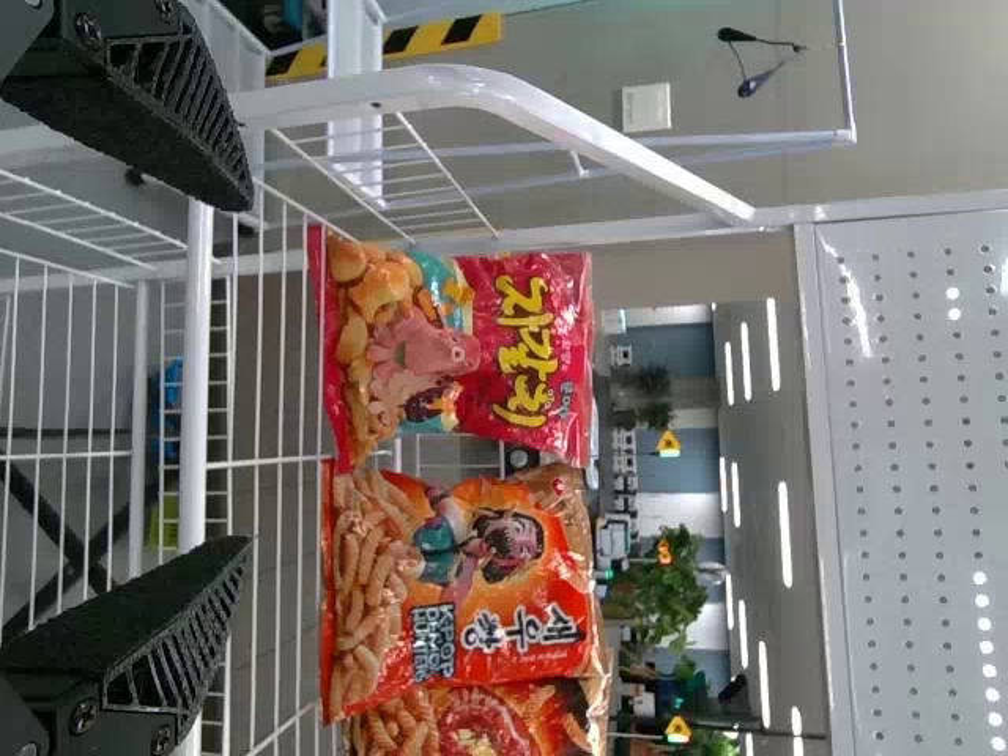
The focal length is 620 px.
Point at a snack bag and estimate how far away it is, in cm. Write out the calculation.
Location: (460, 586)
Edge pixels: (326, 592), (592, 592)
Apparent size = 592 - 326 = 266 px
Physical size ≈ 19.8 cm
Distance = focal length · physical size / apparent size = 620 · 19.8 / 266 = 46.2 cm
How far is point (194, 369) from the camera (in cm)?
30.9
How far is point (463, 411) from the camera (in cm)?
47.2
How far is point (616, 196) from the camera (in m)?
1.56
